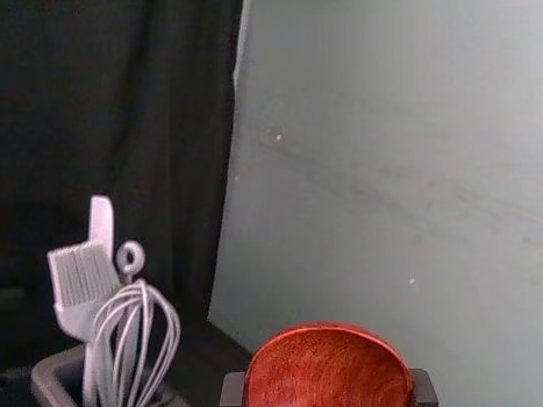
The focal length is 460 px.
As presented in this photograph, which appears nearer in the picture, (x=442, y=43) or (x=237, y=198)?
(x=442, y=43)

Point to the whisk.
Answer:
(136, 352)

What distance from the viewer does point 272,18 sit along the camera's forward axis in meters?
0.828

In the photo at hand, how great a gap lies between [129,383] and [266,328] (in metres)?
0.727

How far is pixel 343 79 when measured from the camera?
75.7cm

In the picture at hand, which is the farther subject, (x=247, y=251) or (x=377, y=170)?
(x=247, y=251)

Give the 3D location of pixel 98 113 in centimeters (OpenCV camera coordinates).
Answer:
(-30.0, -15.6, 81.4)

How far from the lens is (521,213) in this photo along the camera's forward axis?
61.3 centimetres

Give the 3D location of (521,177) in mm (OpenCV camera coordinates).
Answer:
(340, -36, 606)

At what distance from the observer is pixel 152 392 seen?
0.869 ft

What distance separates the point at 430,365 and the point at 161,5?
76.0cm

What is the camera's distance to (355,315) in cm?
82.5

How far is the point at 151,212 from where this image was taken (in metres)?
0.959

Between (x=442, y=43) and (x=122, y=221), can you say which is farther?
(x=122, y=221)

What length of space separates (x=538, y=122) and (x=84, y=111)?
2.315 ft

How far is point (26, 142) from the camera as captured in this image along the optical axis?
771 mm

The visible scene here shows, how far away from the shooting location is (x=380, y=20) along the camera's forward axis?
2.287ft

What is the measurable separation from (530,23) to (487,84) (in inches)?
3.40
